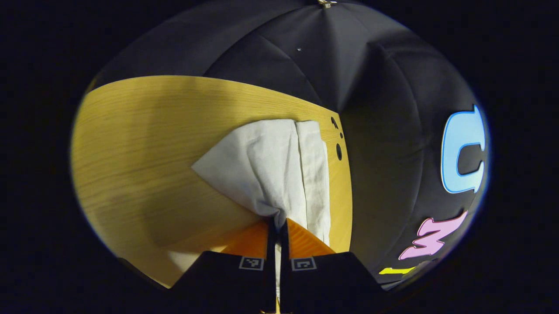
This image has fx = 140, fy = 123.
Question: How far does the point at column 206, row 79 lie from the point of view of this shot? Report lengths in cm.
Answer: 8.7 centimetres or so.

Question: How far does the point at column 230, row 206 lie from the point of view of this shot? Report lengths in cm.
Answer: 10.1 centimetres or so.

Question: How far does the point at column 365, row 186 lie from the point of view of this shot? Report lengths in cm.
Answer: 47.1 centimetres or so.

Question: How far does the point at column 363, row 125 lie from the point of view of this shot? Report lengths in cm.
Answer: 42.8 centimetres or so.

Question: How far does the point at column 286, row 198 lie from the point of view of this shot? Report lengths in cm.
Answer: 14.4 centimetres or so.

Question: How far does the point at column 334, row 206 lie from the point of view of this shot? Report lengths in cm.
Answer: 31.9 centimetres or so.

